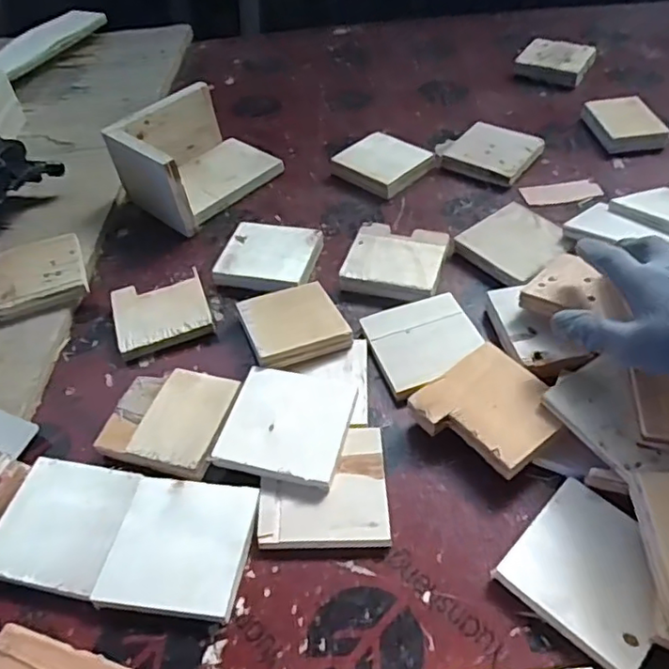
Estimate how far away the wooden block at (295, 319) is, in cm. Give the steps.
Edge pixels: (248, 340), (340, 312)
True size: about 8.6 cm
Size in pixels = sqrt((340 - 248)^2 + (340 - 312)^2) = 96 px
Focal length: about 610 px
Distance = focal length * true size / size in pixels = 610 * 8.6 / 96 = 54.6 cm
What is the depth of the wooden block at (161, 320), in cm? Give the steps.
Edge pixels: (114, 327), (207, 301)
True size: about 9.3 cm
Size in pixels = sqrt((207 - 114)^2 + (327 - 301)^2) = 97 px
Distance = focal length * true size / size in pixels = 610 * 9.3 / 97 = 58.5 cm
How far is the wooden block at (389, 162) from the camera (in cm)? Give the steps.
Edge pixels: (331, 158), (435, 162)
True size: about 12.5 cm
Size in pixels = sqrt((435 - 331)^2 + (162 - 158)^2) = 104 px
Distance = focal length * true size / size in pixels = 610 * 12.5 / 104 = 73.3 cm
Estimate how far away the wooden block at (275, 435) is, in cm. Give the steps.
Edge pixels: (230, 412), (344, 440)
True size: about 9.1 cm
Size in pixels = sqrt((344 - 230)^2 + (440 - 412)^2) = 117 px
Distance = focal length * true size / size in pixels = 610 * 9.1 / 117 = 47.4 cm
